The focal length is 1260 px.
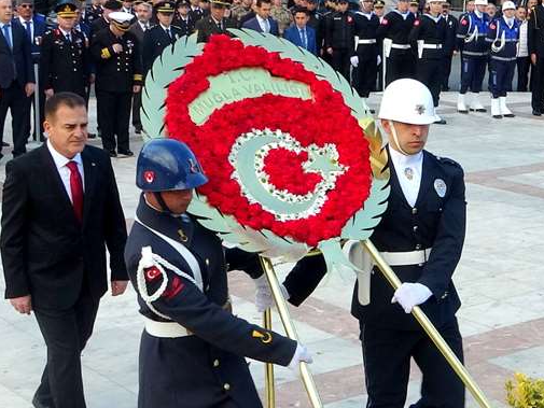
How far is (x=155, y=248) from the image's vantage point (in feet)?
15.2

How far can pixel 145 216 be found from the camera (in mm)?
4713

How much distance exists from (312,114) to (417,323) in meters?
1.01

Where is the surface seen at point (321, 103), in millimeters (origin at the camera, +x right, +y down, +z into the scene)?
(213, -428, 5378)

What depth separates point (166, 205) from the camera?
4.65 m

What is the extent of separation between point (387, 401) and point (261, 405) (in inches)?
32.0

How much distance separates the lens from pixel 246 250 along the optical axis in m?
5.07

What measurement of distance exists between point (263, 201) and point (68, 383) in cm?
174

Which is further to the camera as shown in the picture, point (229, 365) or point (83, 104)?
point (83, 104)

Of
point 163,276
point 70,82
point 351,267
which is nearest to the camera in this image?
point 163,276

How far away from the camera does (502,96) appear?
1869 centimetres

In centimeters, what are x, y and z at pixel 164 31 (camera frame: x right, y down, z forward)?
(-135, -218, 1622)

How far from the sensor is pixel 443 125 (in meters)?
17.8

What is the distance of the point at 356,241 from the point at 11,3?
9306 millimetres

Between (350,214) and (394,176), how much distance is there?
0.34 meters

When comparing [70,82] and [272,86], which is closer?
[272,86]

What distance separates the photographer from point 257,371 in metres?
7.70

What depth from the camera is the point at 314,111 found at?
17.5 ft

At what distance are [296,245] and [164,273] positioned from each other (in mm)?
750

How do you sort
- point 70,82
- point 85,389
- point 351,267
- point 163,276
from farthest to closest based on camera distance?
point 70,82 > point 85,389 > point 351,267 > point 163,276

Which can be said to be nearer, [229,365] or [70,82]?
[229,365]

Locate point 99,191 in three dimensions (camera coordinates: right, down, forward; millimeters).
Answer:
(-844, -63, 6358)

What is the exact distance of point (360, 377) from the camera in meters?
7.58
